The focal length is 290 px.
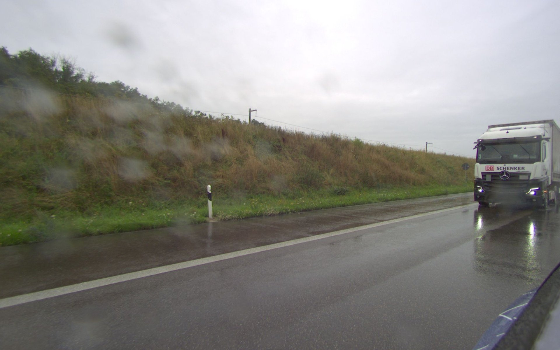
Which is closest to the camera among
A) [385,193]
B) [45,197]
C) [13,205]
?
[13,205]

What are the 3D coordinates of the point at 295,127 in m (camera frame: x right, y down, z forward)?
(1.61, -3.48, 23.86)

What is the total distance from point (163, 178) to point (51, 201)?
12.2 feet

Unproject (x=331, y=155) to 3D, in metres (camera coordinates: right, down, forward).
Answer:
(4.19, -1.22, 21.93)

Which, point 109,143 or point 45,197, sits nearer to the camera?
point 45,197

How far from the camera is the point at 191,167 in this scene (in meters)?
13.1

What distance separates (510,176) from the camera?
12694 millimetres

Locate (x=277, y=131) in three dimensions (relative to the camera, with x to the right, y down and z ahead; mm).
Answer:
(64, -3051, 22635)

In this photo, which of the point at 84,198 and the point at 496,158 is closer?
the point at 84,198

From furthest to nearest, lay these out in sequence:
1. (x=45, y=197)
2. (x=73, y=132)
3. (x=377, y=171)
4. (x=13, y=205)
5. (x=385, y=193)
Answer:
(x=377, y=171)
(x=385, y=193)
(x=73, y=132)
(x=45, y=197)
(x=13, y=205)

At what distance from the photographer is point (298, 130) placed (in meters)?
24.5

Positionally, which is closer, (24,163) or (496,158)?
(24,163)

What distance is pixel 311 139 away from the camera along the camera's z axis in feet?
73.4

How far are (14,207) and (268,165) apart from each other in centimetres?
1129

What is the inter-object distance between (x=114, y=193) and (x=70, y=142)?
3161 millimetres

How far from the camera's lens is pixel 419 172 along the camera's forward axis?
28973 mm

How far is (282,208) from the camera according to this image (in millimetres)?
11045

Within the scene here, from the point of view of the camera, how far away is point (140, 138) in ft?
46.1

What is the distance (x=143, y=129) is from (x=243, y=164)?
540 centimetres

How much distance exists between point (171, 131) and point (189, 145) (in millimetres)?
1306

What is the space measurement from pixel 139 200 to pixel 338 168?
14.5 metres

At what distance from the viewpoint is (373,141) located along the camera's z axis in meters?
31.6

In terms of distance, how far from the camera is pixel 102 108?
1470cm
